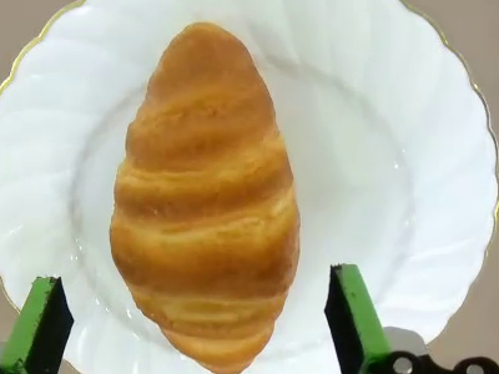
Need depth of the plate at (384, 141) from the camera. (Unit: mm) 157 millimetres.
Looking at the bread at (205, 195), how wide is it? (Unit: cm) 6.3 centimetres.
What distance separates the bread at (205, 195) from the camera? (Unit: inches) 5.4 inches.
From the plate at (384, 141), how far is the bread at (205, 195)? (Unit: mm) 75 millimetres.
